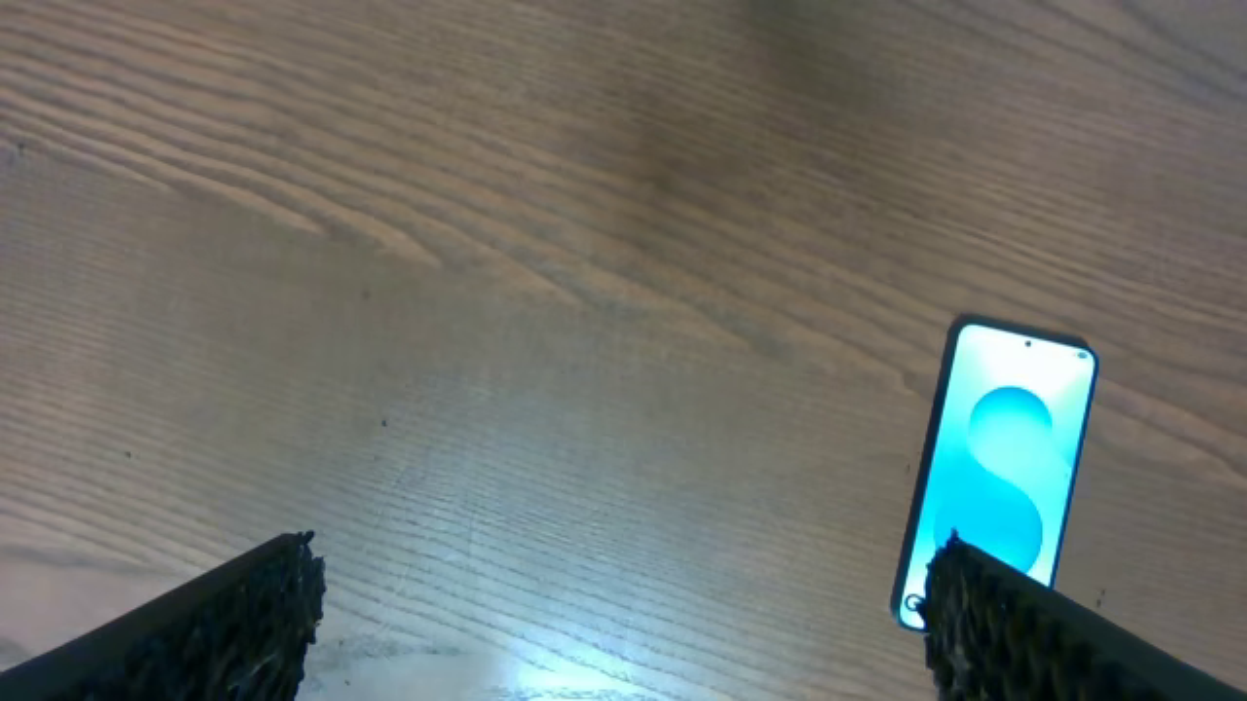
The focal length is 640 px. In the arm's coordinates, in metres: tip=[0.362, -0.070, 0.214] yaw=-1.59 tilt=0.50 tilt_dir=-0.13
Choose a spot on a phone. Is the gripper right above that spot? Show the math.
Phone: at (1016, 390)
Going straight down, the gripper lands at: (598, 438)
Error right in the image ≈ 0.209 m
Error up in the image ≈ 0.026 m
Image right, in the arm's axes = (cos(yaw), sin(yaw)) = (cos(-1.59), sin(-1.59)) = (-0.019, -1.000)
Image up, in the arm's axes = (-sin(yaw), cos(yaw)) = (1.000, -0.019)
Move = error right * image right + error up * image up = 0.209 * (-0.019, -1.000) + 0.026 * (1.000, -0.019) = (0.022, -0.209) m
Target = tip + move = (0.362, -0.070) + (0.022, -0.209) = (0.384, -0.279) m
Distance to move = sqrt(0.022^2 + (-0.209)^2) = 0.210 m
Lined up (within 0.02 m)? 0.210 >= 0.02, so no
